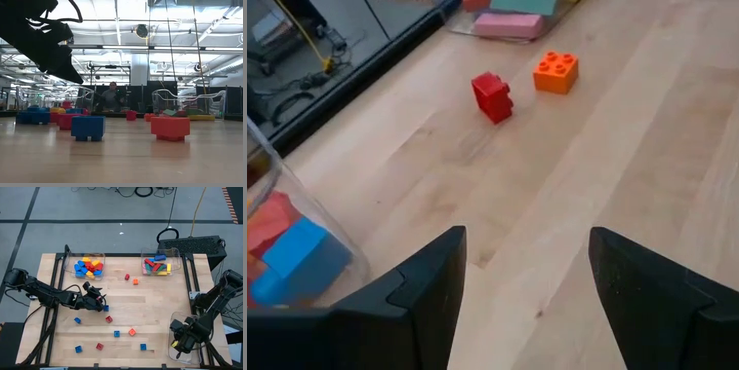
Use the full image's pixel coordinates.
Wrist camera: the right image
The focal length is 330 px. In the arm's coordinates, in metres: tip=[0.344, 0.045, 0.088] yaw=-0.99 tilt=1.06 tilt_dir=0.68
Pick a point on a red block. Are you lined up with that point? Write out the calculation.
Red block: pixel (493, 96)
Spot straight below the gripper: (546, 336)
Error right in the picture ≈ -0.025 m
Error up in the picture ≈ 0.184 m
Picture right, in the arm's axes = (cos(yaw), sin(yaw)) = (cos(-0.99), sin(-0.99)) = (0.549, -0.836)
Picture up, in the arm's axes = (-sin(yaw), cos(yaw)) = (0.836, 0.549)
Move = error right · picture right + error up · picture up = -0.025 · (0.549, -0.836) + 0.184 · (0.836, 0.549) = (0.140, 0.122) m
New position = tip + move = (0.344, 0.045) + (0.140, 0.122) = (0.484, 0.167) m
Length of the move = √(0.140² + 0.122²) = 0.186 m
Lined up (within 0.02 m)? 0.186 ≥ 0.02, so no
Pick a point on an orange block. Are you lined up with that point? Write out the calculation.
Orange block: pixel (557, 71)
Spot straight below the gripper: (546, 336)
Error right in the picture ≈ 0.031 m
Error up in the picture ≈ 0.212 m
Picture right, in the arm's axes = (cos(yaw), sin(yaw)) = (cos(-0.99), sin(-0.99)) = (0.549, -0.836)
Picture up, in the arm's axes = (-sin(yaw), cos(yaw)) = (0.836, 0.549)
Move = error right · picture right + error up · picture up = 0.031 · (0.549, -0.836) + 0.212 · (0.836, 0.549) = (0.194, 0.090) m
New position = tip + move = (0.344, 0.045) + (0.194, 0.090) = (0.538, 0.135) m
Length of the move = √(0.194² + 0.090²) = 0.214 m
Lined up (within 0.02 m)? 0.214 ≥ 0.02, so no
